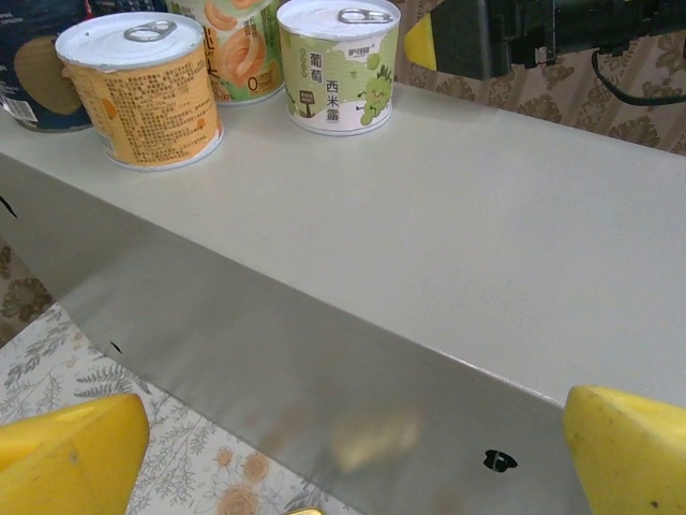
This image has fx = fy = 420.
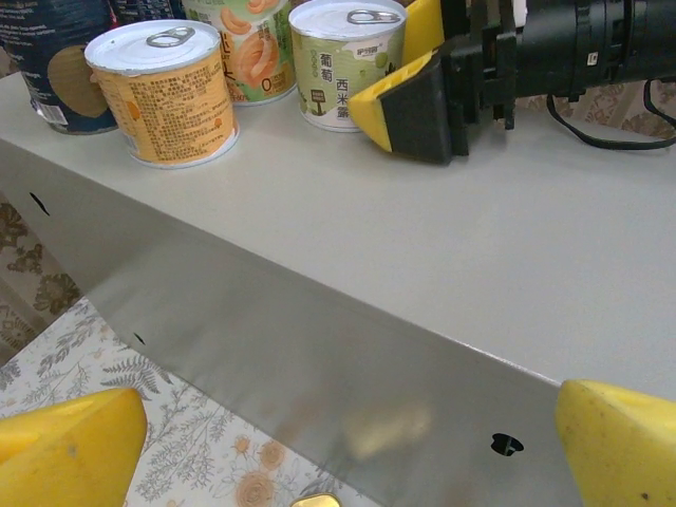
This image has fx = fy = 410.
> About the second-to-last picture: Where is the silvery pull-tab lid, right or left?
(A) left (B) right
(A) left
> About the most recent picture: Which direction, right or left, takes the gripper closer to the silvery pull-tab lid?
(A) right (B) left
(B) left
